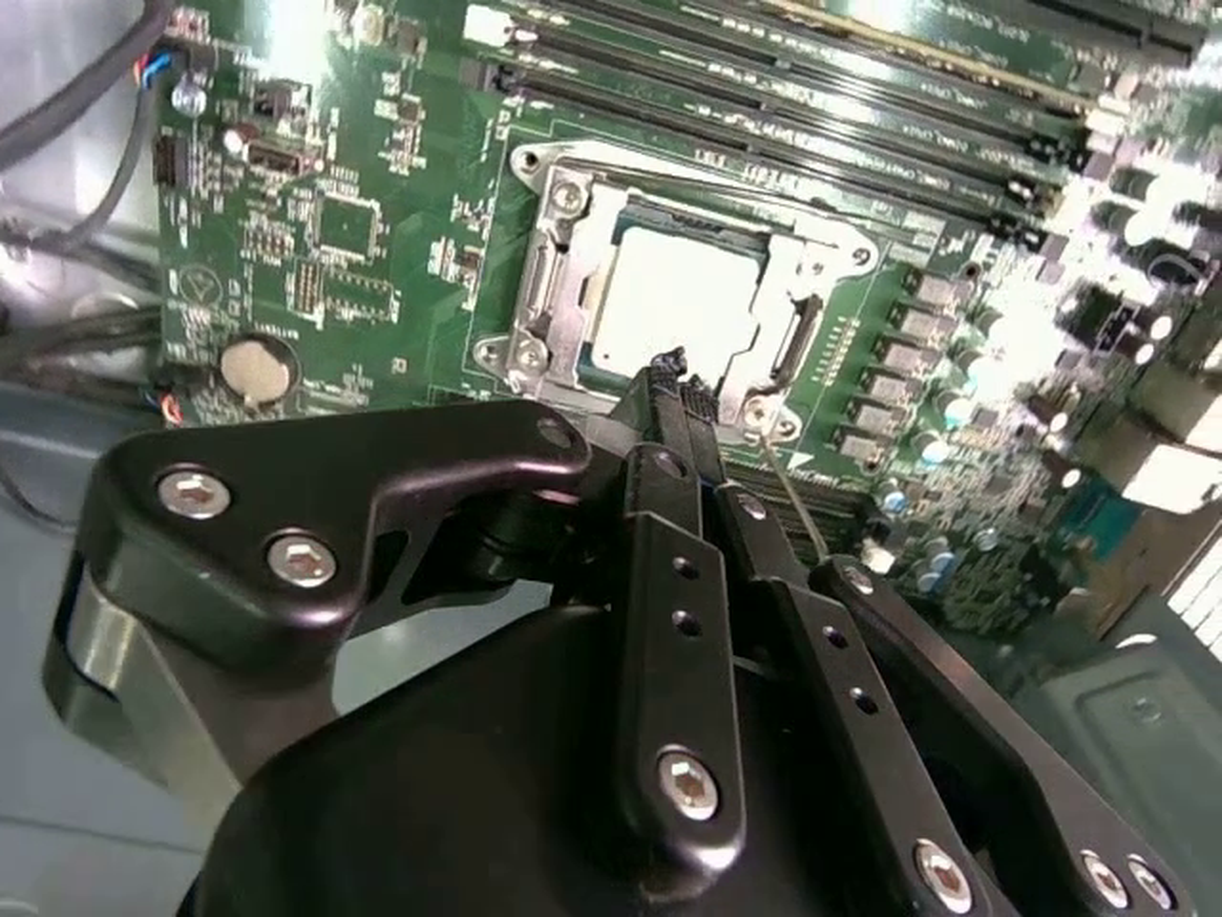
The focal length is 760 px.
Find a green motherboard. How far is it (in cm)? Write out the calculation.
Pixel: (909, 220)
Opposite edges: (165, 315), (1194, 315)
Apparent span = 1194 − 165 = 1029 px
Real span ≈ 29.9 cm
Depth = focal length × real span / apparent span = 760 × 29.9 / 1029 = 22.1 cm
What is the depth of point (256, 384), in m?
0.226
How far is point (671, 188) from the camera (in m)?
0.199
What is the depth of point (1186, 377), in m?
0.209
